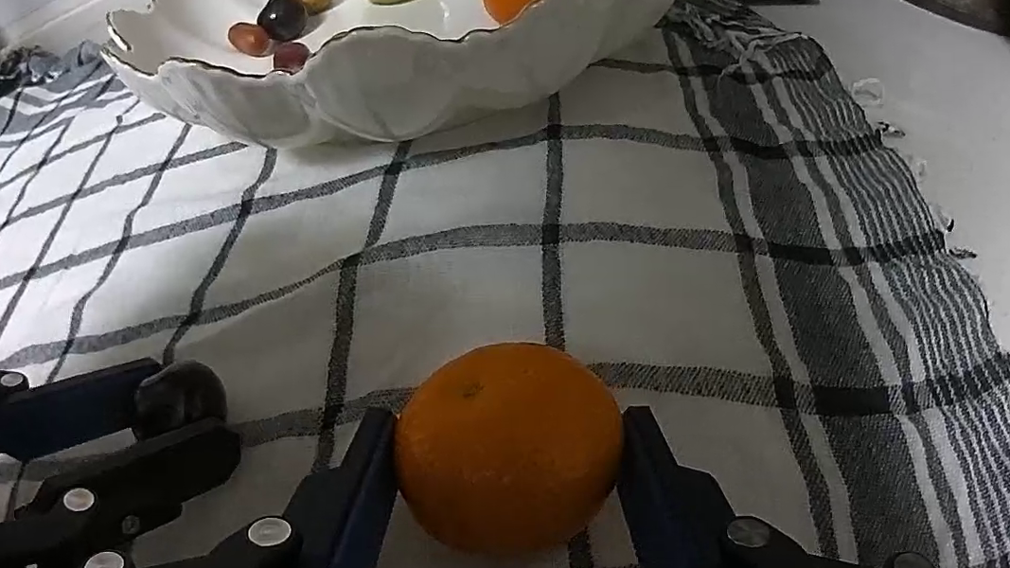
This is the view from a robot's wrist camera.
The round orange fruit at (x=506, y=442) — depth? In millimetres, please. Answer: I'd estimate 98 millimetres.
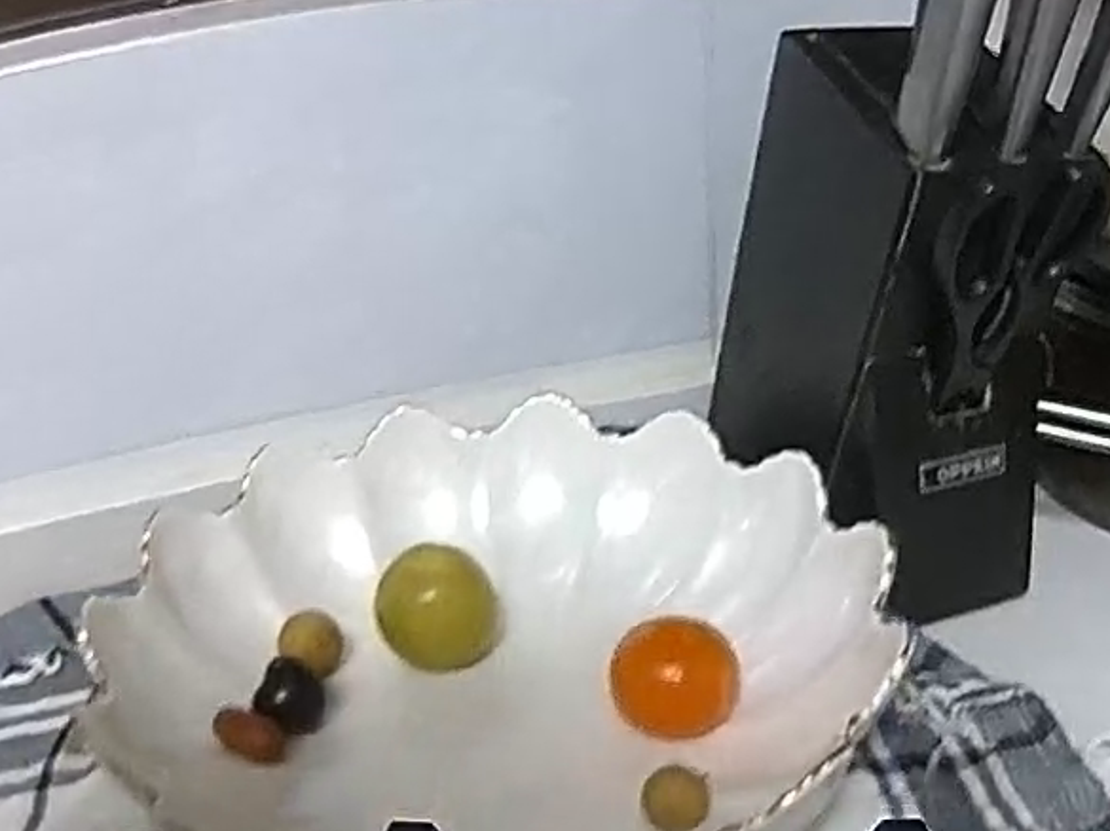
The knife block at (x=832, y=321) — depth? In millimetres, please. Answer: I'd estimate 434 millimetres.
